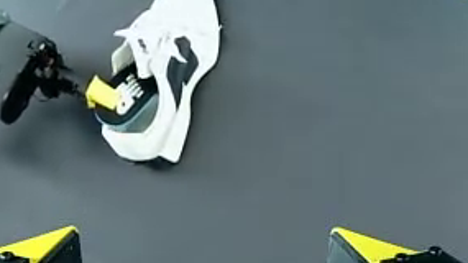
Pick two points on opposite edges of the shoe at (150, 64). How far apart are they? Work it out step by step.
True span ≈ 12.6 cm
Opposite edges: (113, 55), (200, 77)
Span in pixels = sqrt((200 - 113)^2 + (77 - 55)^2) = 90 px
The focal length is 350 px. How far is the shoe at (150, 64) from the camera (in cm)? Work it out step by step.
Distance = focal length * true span / span in pixels = 350 * 12.6 / 90 = 49.0 cm
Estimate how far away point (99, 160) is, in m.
0.534
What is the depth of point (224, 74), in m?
0.499
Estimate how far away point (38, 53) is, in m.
0.376
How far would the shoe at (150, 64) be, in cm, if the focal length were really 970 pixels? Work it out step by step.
Distance = focal length * true span / span in pixels = 970 * 12.6 / 90 = 135.8 cm
